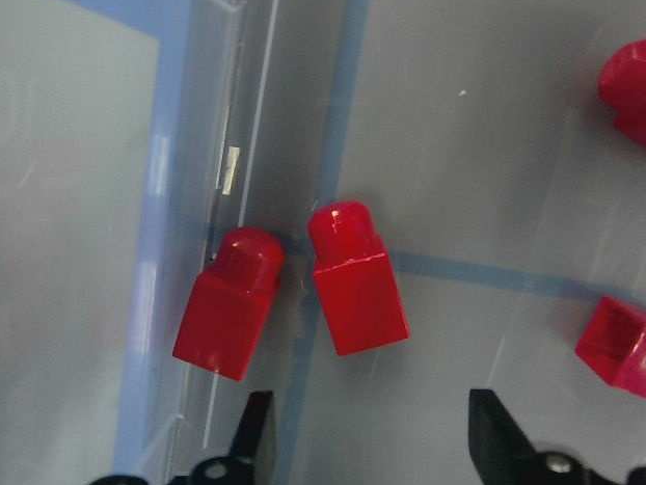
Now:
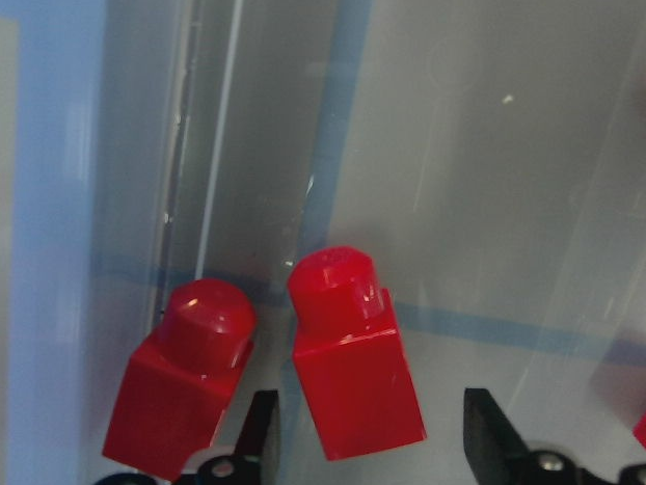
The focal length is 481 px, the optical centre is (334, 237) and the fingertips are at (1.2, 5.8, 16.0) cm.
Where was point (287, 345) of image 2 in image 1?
[305, 284]
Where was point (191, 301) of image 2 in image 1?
[239, 240]
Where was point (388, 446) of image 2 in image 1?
[381, 343]
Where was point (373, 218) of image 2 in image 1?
[369, 185]
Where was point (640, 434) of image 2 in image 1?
[580, 352]
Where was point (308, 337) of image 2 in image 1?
[323, 261]
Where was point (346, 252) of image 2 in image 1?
[348, 202]
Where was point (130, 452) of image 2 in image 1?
[193, 352]
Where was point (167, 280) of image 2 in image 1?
[215, 235]
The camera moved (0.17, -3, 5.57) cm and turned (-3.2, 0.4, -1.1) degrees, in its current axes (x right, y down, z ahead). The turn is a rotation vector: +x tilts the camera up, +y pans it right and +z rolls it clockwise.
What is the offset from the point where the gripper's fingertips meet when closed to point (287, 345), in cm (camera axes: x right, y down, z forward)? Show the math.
Same point in image 1: (305, 284)
Lens distortion: small
Corrected for the turn = (305, 284) rotated by (3.2, -0.4, 1.1) degrees = (301, 256)
Disparity in y = 256 − 345 = -89 px
Pixels from centre = 256 − 237 = 19 px
Depth = (focal length × move down − pixels from centre × move ahead) / disparity = (481 × (-3) − 19 × 5.57) / (-89) = (-1443 − 105.83) / (-89) = -1548.83 / (-89) = 17.4 cm
Right of the camera = (x − centre x) × depth / focal length = (287 − 334) × 17.4 / 481 = -1.7 cm
Down from the camera = (y − centre y) × depth / focal length = (345 − 237) × 17.4 / 481 = 3.9 cm
Offset = (right, down, depth) − fingertips = (-1.7, 3.9, 17.4) − (1.2, 5.8, 16.0) = (-2.9, -1.9, 1.4) cm
Would closing now pinch that exact spot? no
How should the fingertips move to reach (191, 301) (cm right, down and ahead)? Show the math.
Same point in image 1: (239, 240)
Lens distortion: small
Corrected for the turn = (239, 240) rotated by (3.2, -0.4, 1.1) degrees = (236, 211)
Disparity in y = 211 − 301 = -90 px
Pixels from centre = 211 − 237 = -26 px
Depth = (focal length × move down − pixels from centre × move ahead) / disparity = (481 × (-3) − (-26) × 5.57) / (-90) = (-1443 − (-144.82)) / (-90) = -1298.18 / (-90) = 14.4 cm
Right of the camera = (x − centre x) × depth / focal length = (191 − 334) × 14.4 / 481 = -4.3 cm
Down from the camera = (y − centre y) × depth / focal length = (301 − 237) × 14.4 / 481 = 1.9 cm
Offset = (right, down, depth) − fingertips = (-4.3, 1.9, 14.4) − (1.2, 5.8, 16.0) = (-5.5, -3.9, -1.6) cm
Would closing now pinch that exact spot? no
